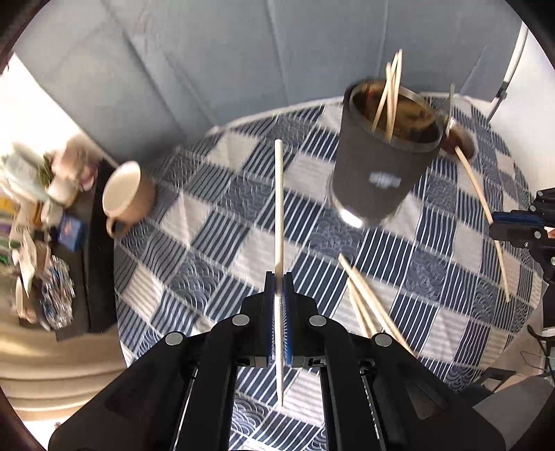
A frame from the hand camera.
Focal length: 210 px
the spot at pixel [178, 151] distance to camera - 39.5 cm.
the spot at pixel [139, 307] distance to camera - 28.7 cm.
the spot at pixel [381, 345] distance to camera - 6.1 cm.
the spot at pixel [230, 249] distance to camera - 30.9 cm.
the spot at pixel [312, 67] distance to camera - 30.5 cm.
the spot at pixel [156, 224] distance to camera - 33.9 cm.
